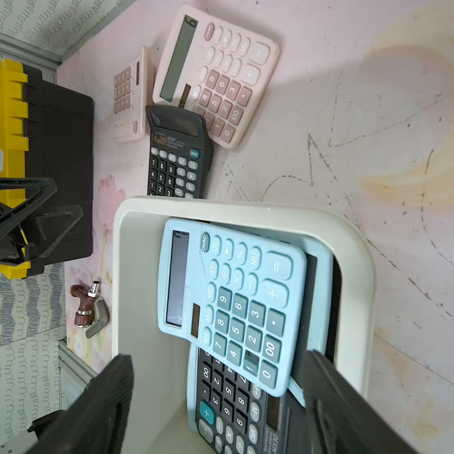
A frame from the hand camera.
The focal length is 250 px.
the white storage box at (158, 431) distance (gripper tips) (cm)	27.0
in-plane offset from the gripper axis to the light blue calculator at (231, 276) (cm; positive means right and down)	(+1.4, +5.6)
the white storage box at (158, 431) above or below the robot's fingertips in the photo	below
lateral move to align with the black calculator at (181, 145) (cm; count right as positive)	-4.8
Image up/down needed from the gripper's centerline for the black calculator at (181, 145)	up
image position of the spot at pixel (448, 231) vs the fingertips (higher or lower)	higher
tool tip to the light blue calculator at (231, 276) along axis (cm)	12.3
